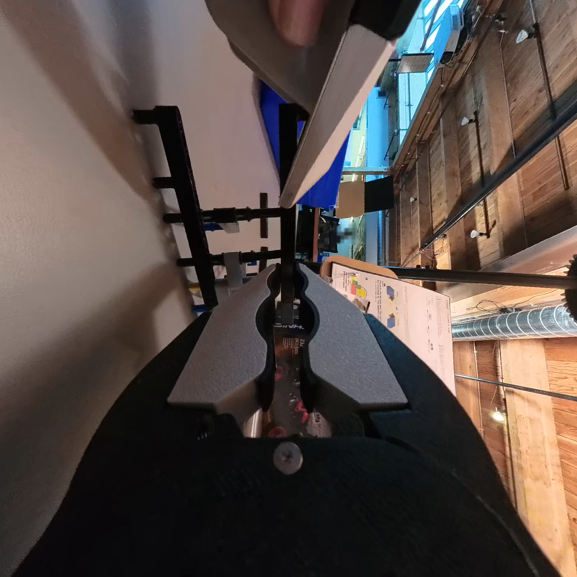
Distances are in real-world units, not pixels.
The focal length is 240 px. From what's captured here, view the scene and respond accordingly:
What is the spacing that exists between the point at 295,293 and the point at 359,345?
2.05 inches

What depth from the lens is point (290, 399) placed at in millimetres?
396

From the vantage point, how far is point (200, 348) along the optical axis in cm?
7.9

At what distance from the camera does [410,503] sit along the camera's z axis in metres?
0.04

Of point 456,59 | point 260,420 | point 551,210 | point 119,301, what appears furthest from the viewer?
point 456,59

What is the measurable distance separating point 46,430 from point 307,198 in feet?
1.59

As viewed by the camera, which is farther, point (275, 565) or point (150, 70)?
point (150, 70)

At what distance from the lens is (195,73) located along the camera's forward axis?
13.7cm

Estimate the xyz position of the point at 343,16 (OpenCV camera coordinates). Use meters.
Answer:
(0.016, -0.078, 0.070)

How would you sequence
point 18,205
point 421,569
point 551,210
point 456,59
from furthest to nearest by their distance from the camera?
1. point 456,59
2. point 551,210
3. point 18,205
4. point 421,569

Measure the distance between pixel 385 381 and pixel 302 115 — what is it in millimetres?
109

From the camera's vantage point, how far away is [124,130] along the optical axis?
0.09 m

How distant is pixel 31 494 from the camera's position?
66 mm

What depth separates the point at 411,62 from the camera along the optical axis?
272.0 centimetres

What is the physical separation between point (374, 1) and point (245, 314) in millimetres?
97

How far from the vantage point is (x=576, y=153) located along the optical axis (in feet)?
8.64

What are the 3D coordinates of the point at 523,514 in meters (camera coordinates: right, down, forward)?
(2.512, 2.428, 2.627)

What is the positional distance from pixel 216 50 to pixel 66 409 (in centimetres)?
21.3

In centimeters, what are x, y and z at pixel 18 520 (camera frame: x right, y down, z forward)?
(-7.1, 6.1, 6.4)

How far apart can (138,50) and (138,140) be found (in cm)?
3.4

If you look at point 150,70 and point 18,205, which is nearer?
point 18,205

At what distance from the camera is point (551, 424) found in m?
2.66

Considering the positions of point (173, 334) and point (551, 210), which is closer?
point (173, 334)
